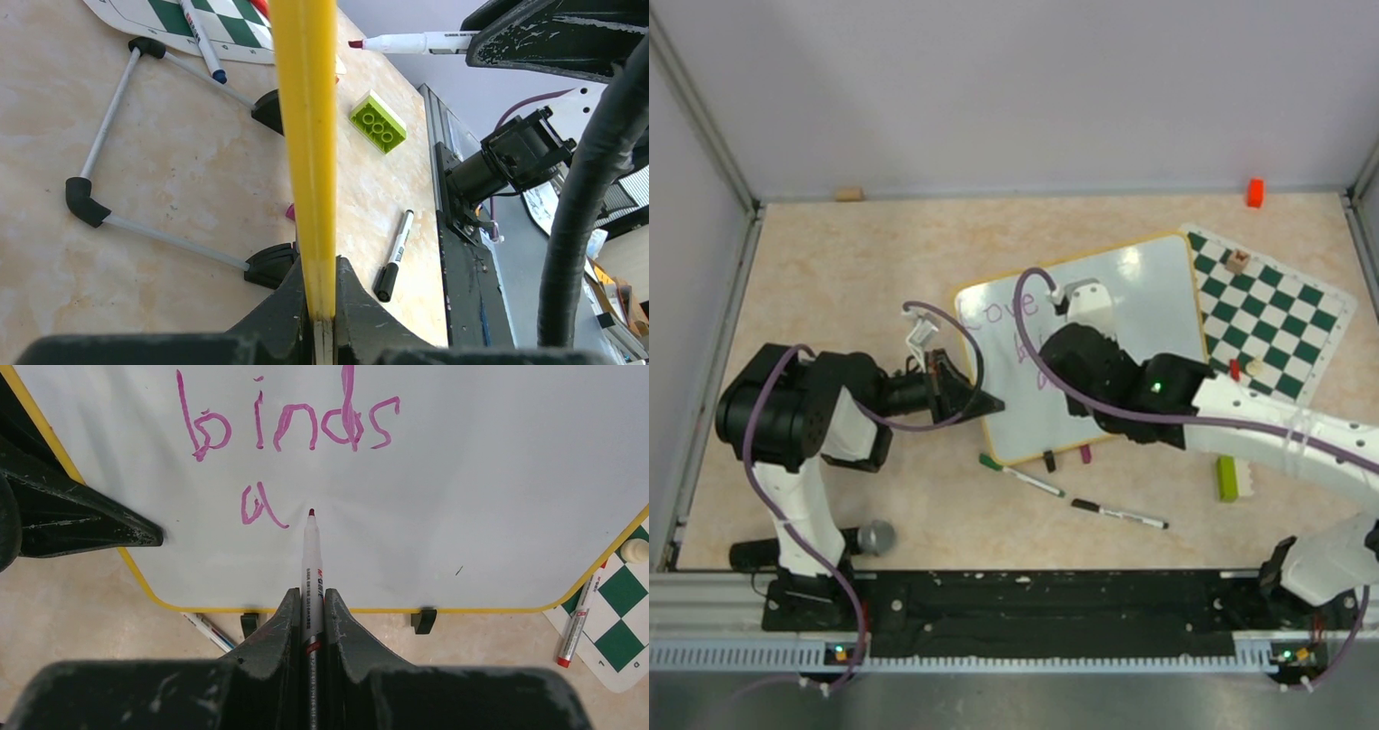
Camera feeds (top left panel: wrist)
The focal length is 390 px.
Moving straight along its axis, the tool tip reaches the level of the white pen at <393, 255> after 4.7 inches.
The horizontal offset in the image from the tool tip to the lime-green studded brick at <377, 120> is 2.5 inches right.
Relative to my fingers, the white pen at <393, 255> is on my right.
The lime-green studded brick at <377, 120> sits 18.1 inches from the camera.
